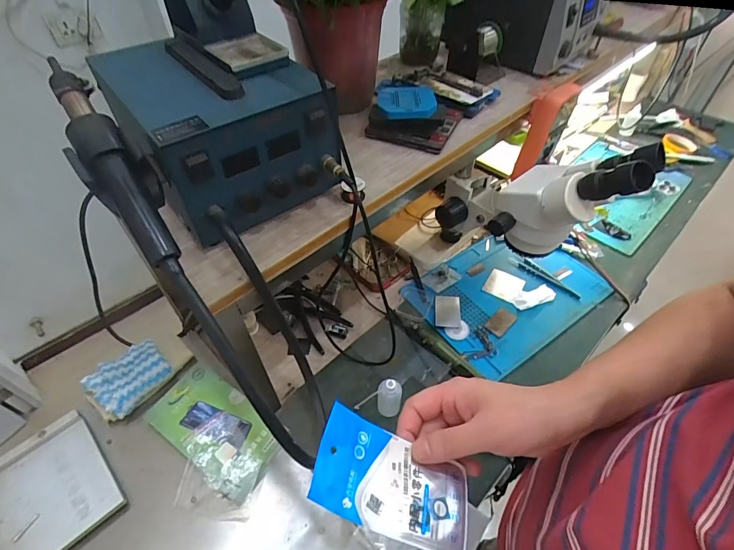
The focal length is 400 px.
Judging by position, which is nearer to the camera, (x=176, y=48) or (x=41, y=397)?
(x=176, y=48)

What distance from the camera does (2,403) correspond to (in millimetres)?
1261

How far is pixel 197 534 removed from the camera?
1.647 ft

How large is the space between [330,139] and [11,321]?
1483 millimetres

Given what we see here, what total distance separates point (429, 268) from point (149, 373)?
1.715ft

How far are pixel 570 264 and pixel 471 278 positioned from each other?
0.685ft

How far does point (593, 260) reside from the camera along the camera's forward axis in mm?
824

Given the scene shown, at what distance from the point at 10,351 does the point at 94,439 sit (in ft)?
3.837

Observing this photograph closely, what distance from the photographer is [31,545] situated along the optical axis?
0.476 meters

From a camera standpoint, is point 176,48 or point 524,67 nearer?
point 176,48

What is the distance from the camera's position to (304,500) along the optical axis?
520mm

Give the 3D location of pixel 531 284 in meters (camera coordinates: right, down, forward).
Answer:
(0.317, 0.018, 0.780)

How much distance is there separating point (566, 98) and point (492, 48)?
0.141 m

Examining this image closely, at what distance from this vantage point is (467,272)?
2.641 feet

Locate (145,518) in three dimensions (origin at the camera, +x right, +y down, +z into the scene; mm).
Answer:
(-283, 311, 516)

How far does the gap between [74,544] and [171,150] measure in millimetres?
487

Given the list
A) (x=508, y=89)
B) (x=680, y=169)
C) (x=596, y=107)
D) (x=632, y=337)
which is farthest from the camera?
(x=596, y=107)

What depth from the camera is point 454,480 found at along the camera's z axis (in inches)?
12.19

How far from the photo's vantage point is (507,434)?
0.291 meters

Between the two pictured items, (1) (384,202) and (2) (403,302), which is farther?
(2) (403,302)

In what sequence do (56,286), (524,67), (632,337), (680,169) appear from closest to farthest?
(632,337)
(524,67)
(680,169)
(56,286)

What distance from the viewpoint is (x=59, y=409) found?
1.333 m

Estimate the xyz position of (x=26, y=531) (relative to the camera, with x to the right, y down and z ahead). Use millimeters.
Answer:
(-410, 308, 486)
